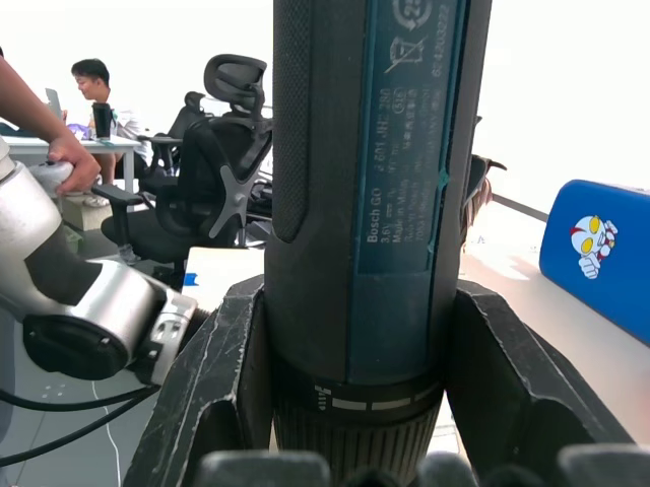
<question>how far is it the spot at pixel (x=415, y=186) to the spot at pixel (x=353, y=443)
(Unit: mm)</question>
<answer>About 51mm apart.</answer>
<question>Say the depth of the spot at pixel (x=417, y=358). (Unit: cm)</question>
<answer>It's about 7.2cm away.</answer>
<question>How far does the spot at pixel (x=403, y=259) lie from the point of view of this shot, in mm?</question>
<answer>About 63mm from the camera.</answer>
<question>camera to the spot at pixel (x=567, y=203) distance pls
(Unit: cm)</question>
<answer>The depth is 71.1cm.</answer>
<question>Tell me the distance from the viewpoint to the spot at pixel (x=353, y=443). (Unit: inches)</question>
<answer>3.0in, roughly.</answer>
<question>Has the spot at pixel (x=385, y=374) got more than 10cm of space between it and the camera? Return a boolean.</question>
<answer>false</answer>
